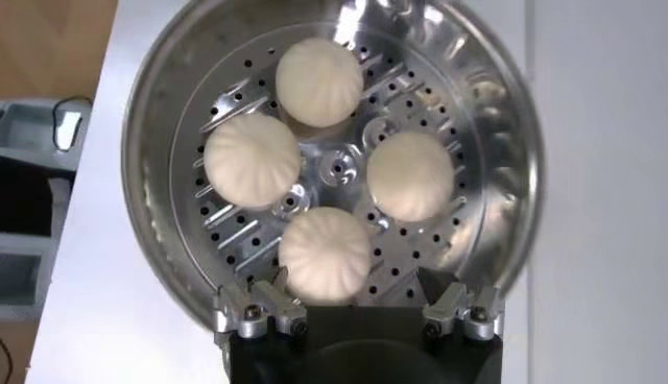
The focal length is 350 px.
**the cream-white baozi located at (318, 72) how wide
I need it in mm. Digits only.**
70

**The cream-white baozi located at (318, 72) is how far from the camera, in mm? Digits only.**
268

